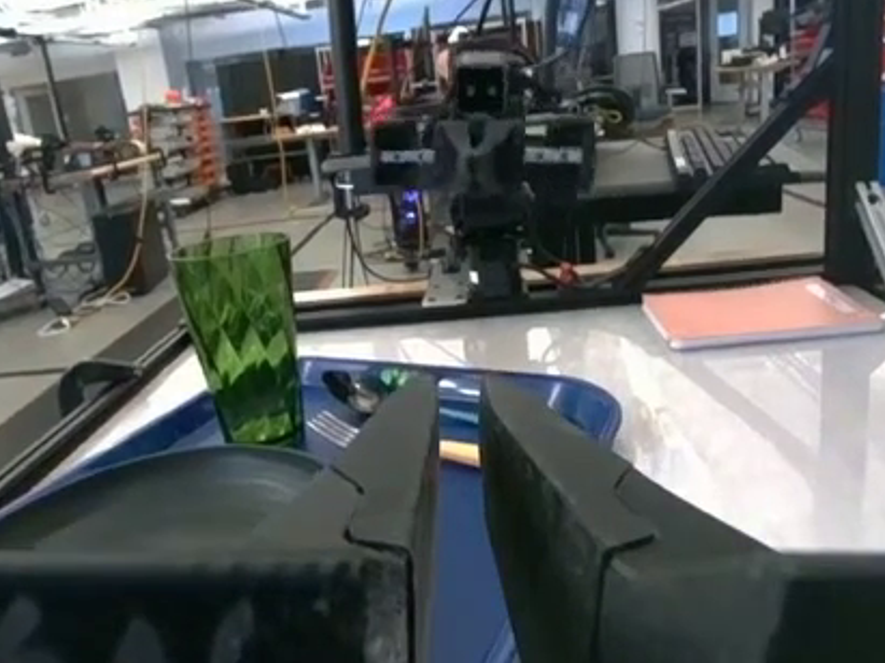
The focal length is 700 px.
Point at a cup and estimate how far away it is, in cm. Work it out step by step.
Location: (231, 270)
Edges: (194, 345), (293, 338)
Apparent size = √((293 − 194)² + (345 − 338)²) = 99 px
Actual size ≈ 7.3 cm
Depth = focal length × actual size ÷ apparent size = 700 × 7.3 ÷ 99 = 51.6 cm
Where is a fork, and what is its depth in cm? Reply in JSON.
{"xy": [461, 453], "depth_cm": 47.0}
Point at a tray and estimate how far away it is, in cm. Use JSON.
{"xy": [470, 631], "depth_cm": 32.7}
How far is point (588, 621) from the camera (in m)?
0.06
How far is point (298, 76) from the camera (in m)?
5.40
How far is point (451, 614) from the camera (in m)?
0.34
